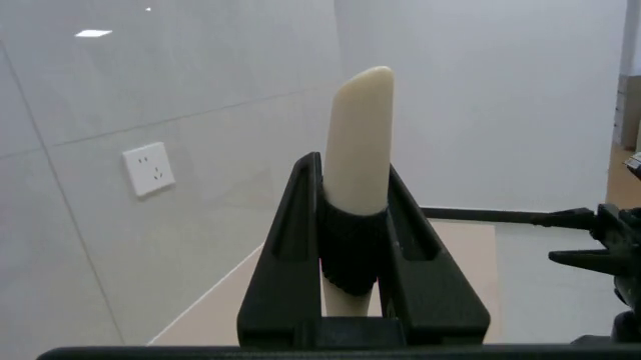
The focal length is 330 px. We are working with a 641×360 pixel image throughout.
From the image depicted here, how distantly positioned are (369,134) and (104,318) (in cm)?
65.6

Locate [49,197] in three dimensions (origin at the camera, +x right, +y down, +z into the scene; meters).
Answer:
(-0.411, 0.021, 0.495)

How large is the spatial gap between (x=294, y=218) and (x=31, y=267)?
0.57m

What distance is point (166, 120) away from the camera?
69.6 cm

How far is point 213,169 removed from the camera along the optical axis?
0.82 metres

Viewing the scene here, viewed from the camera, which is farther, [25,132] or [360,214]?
[25,132]

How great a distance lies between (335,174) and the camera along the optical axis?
8.5cm

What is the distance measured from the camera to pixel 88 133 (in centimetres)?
55.1

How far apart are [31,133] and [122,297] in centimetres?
30.6

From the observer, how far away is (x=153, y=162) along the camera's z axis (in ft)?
2.18

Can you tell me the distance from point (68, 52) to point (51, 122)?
0.375 ft

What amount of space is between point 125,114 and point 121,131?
0.03m

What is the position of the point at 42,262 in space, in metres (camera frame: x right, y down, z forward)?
(-0.410, 0.117, 0.483)

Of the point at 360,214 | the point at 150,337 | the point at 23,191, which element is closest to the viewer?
the point at 360,214

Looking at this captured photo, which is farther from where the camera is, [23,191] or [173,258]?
[173,258]

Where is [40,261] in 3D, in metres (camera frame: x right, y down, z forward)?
(-0.411, 0.115, 0.480)

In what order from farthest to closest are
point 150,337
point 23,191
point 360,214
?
point 150,337, point 23,191, point 360,214

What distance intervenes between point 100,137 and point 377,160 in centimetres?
63.4

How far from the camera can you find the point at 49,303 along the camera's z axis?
1.595 feet

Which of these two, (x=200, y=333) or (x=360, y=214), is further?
(x=200, y=333)

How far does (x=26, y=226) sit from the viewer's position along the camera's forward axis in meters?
0.47

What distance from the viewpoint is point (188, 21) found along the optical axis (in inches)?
28.10

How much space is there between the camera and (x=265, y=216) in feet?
3.31
